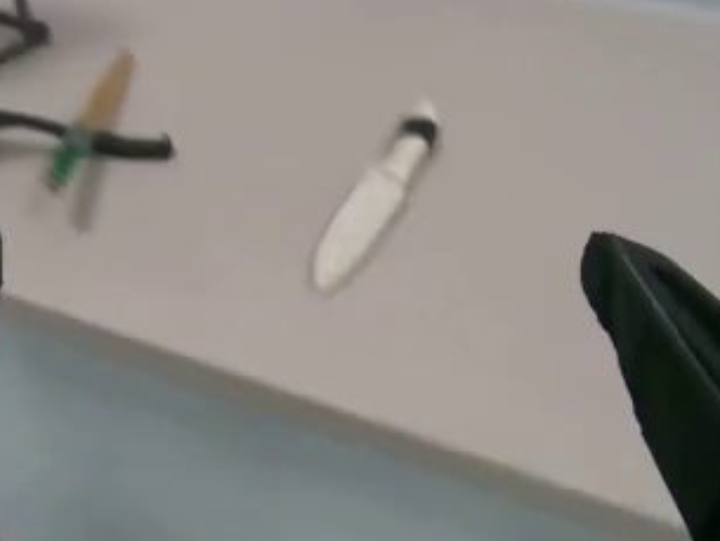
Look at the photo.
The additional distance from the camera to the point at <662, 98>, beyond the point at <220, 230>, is 0.205m.
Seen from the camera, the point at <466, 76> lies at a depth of 0.613m.
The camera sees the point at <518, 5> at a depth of 0.741m.
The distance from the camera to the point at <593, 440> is 0.336m.
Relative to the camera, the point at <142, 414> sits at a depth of 0.385m.
